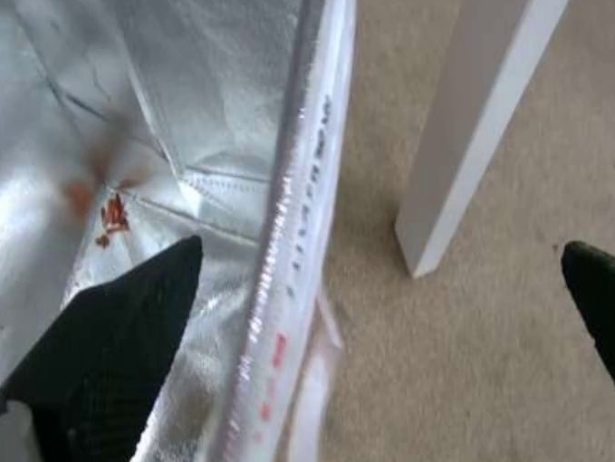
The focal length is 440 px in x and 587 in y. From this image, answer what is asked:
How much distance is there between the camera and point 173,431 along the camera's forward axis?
1.150 feet

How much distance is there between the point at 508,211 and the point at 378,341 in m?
0.17

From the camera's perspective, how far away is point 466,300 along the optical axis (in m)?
0.39

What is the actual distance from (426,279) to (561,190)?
0.17 meters

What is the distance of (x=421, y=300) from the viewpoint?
0.39 m

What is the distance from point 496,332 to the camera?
0.38 metres

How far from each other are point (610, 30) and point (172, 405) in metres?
0.57

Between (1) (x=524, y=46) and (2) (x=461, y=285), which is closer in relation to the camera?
(1) (x=524, y=46)

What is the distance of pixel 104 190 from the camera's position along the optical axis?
405mm

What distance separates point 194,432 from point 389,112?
293mm

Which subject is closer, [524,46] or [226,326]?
[524,46]

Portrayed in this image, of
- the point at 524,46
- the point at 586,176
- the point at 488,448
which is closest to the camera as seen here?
the point at 524,46

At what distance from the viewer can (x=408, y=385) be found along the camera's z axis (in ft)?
1.20

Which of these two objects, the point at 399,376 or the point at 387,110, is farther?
the point at 387,110

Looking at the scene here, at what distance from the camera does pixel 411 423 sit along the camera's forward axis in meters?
0.35

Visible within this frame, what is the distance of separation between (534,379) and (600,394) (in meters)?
0.06

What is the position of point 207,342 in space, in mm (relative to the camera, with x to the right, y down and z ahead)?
(-83, 71, 375)

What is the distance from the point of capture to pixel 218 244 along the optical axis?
1.327 feet

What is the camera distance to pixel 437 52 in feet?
1.60

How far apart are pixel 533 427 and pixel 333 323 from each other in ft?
0.59

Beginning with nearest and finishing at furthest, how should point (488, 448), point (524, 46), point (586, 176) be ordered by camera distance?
1. point (524, 46)
2. point (488, 448)
3. point (586, 176)

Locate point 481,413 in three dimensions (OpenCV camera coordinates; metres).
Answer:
(0.146, 0.115, 0.357)

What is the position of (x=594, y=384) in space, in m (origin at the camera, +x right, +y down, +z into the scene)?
(0.253, 0.102, 0.365)
